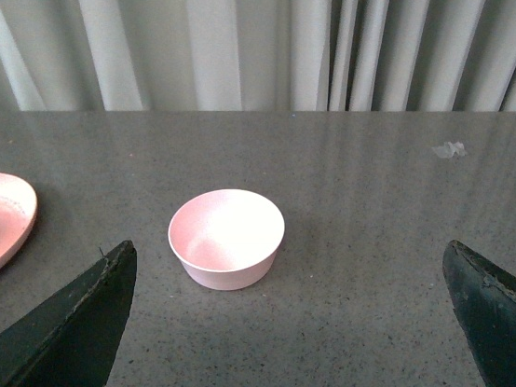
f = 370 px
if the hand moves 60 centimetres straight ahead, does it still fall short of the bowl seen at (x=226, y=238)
no
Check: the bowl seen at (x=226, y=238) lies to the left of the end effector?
yes
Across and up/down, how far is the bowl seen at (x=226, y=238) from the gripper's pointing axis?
4.7 centimetres left, then 21.8 centimetres down
